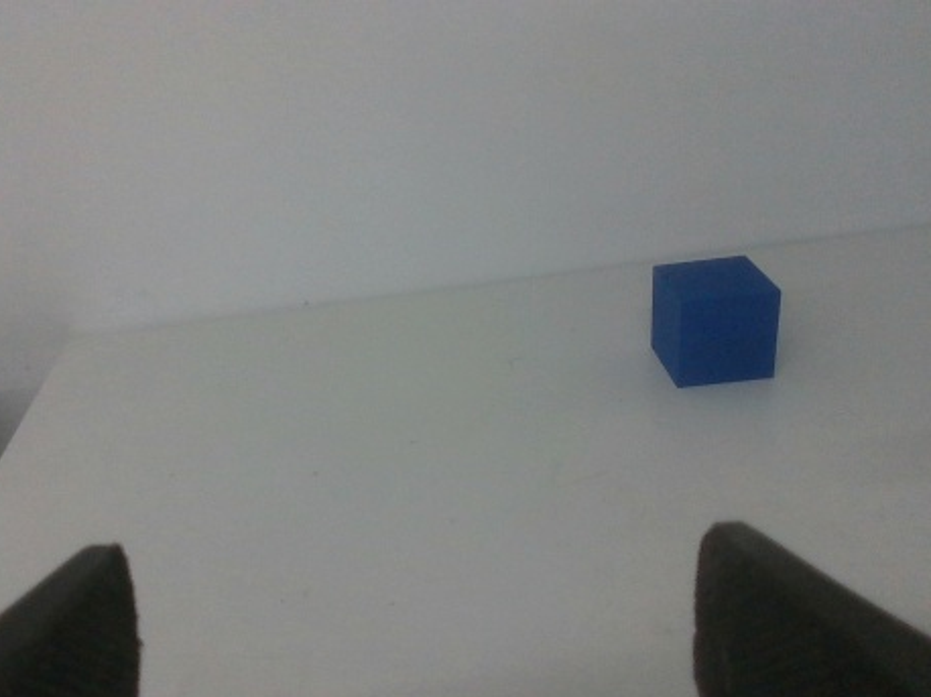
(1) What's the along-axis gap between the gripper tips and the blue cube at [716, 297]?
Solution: 34.8 cm.
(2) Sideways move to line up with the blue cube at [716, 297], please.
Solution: Right 16.1 cm.
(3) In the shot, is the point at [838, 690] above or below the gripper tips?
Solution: Below.
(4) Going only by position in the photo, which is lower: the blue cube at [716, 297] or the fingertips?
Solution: The fingertips.
